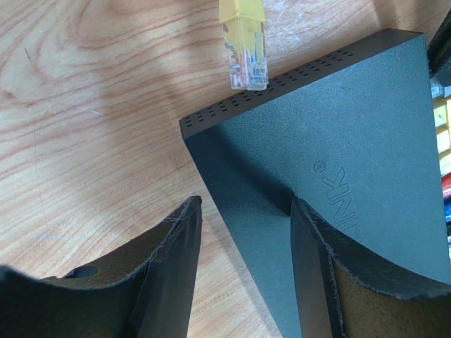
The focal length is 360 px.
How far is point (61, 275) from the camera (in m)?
0.17
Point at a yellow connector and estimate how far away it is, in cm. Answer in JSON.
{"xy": [240, 13], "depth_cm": 11.2}
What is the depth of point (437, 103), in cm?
15.7
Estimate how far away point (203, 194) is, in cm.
16.8
